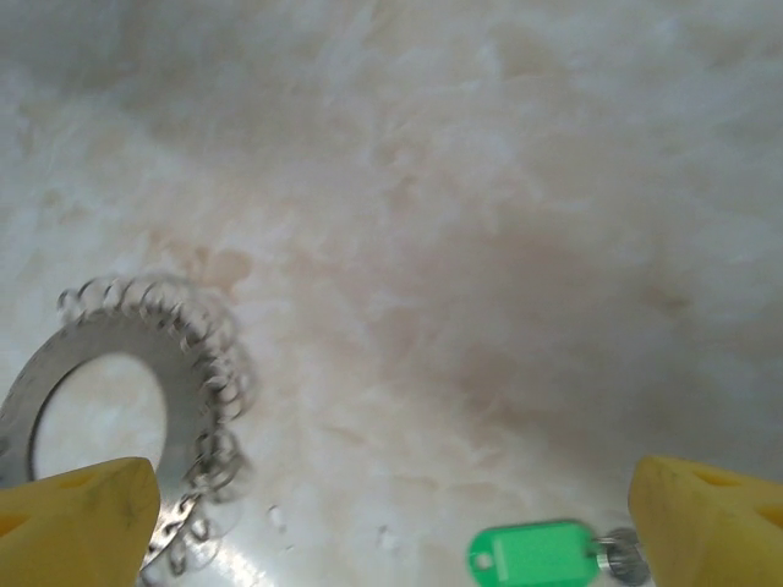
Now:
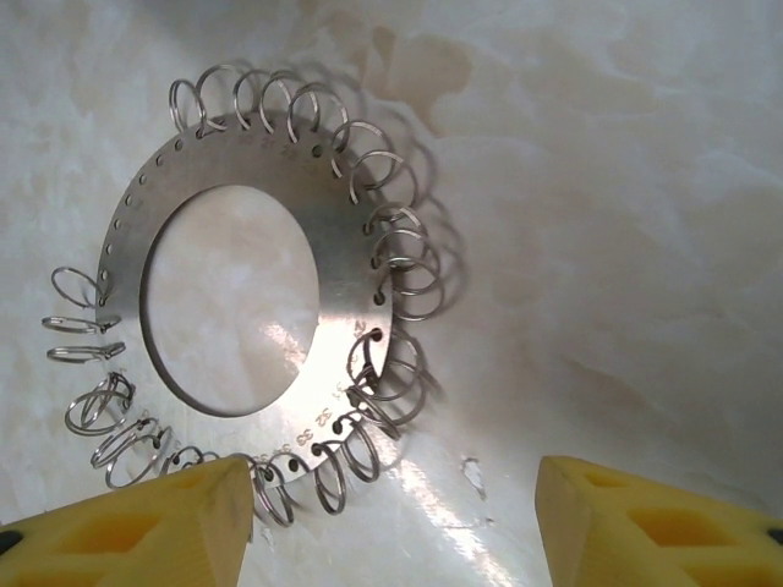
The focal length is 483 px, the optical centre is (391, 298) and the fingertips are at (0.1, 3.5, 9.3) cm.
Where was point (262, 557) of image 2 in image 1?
out of view
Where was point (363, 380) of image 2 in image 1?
[197, 468]
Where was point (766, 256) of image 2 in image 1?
[407, 342]
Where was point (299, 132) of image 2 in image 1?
[150, 313]
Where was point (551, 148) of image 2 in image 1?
[298, 303]
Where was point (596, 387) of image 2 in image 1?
[338, 437]
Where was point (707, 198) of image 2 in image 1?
[376, 317]
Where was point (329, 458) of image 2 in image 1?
[176, 534]
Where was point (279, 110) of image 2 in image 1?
[135, 302]
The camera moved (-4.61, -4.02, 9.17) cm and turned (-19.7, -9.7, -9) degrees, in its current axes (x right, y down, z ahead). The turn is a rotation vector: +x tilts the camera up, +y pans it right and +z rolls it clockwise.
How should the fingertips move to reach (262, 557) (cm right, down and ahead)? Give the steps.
Same point in image 1: out of view, so can't triangulate
Estimated depth ~ 17.2 cm
Right of the camera = (x - centre x) * depth / focal length = (262 - 391) * 17.2 / 483 = -4.6 cm
Down from the camera = (y - centre y) * depth / focal length = (557 - 298) * 17.2 / 483 = 9.2 cm
From the fingertips = (right, down, depth) - fingertips = (-4.6, 9.2, 17.2) - (0.1, 3.5, 9.3) = (-4.7, 5.7, 7.9) cm
Between the fingers? no
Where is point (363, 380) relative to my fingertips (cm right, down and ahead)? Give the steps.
Same point in image 1: (197, 468)
Lens distortion: small
Corrected for the turn = (197, 468) rotated by (19.7, 9.7, 9) degrees = (285, 269)
Disparity in y = 269 - 380 = -111 px
Pixels from centre = 269 - 298 = -29 px
Depth = (focal length * move down - pixels from centre * move ahead) / disparity = (483 * (-4.02) - (-29) * 9.17) / (-111) = (-1941.66 - (-265.93)) / (-111) = -1675.73 / (-111) = 15.1 cm
Right of the camera = (x - centre x) * depth / focal length = (363 - 391) * 15.1 / 483 = -0.9 cm
Down from the camera = (y - centre y) * depth / focal length = (380 - 298) * 15.1 / 483 = 2.6 cm
From the fingertips = (right, down, depth) - fingertips = (-0.9, 2.6, 15.1) - (0.1, 3.5, 9.3) = (-1.0, -0.9, 5.8) cm
Between the fingers? no
